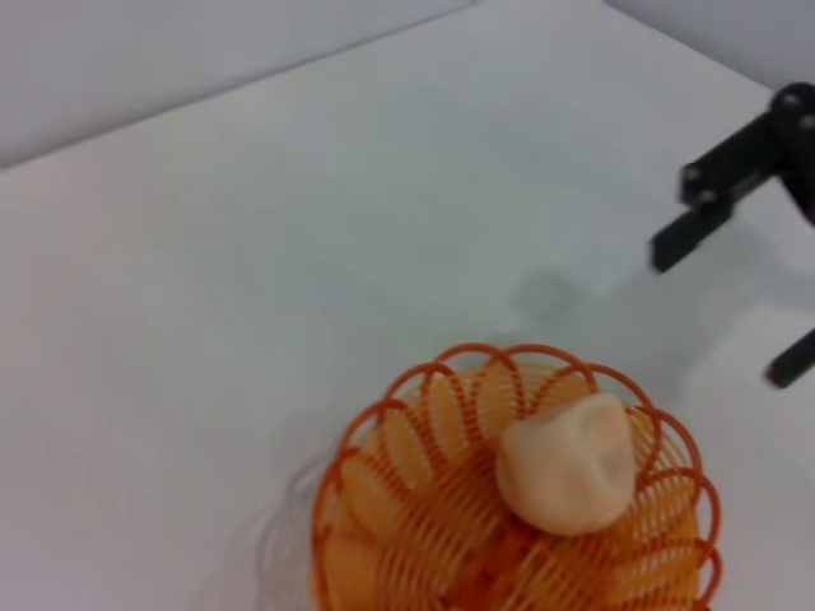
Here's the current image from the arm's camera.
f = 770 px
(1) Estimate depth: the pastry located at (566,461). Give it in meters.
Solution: Roughly 0.288 m.
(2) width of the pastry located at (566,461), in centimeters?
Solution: 5.4 cm
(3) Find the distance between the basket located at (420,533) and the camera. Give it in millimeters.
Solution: Close to 292 mm.
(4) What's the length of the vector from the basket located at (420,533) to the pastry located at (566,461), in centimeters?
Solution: Best guess: 6.1 cm.
